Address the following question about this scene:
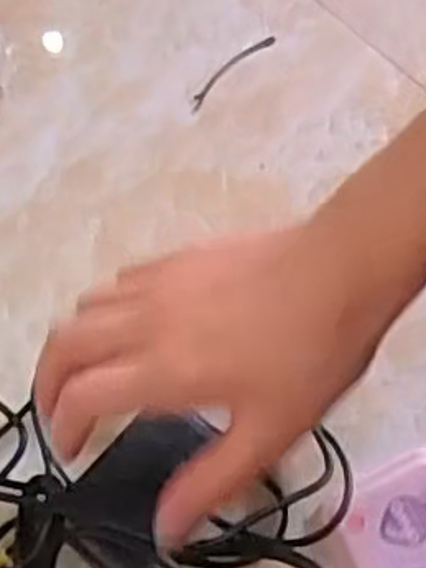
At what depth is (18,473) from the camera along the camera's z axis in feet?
1.356

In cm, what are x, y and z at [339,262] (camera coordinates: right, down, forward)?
(4.1, -0.7, 30.1)

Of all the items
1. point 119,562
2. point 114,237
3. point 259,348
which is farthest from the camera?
point 114,237

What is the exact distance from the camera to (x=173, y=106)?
1.571 feet

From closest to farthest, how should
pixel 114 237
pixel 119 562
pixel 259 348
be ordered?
1. pixel 259 348
2. pixel 119 562
3. pixel 114 237

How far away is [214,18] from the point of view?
490 millimetres

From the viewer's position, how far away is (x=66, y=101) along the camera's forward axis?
478mm

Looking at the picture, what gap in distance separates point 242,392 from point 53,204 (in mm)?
192

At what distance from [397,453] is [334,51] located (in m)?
0.209

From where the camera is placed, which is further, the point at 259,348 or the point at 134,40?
the point at 134,40

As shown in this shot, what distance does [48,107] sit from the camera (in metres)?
0.477

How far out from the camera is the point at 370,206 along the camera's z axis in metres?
0.306

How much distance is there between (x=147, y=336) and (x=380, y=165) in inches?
3.95

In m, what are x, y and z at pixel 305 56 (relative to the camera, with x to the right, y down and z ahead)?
(0.049, -0.121, 0.483)

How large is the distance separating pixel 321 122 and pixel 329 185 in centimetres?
3.6

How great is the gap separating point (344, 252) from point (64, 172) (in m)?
0.209

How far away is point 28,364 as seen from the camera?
433 mm

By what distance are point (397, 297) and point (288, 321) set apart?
37mm

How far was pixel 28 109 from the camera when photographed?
47.5cm

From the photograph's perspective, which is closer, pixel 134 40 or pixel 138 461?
pixel 138 461

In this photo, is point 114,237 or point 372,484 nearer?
point 372,484

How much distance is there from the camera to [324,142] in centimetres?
47.3

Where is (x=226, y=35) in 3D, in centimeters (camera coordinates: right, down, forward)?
(0.7, -13.3, 48.5)
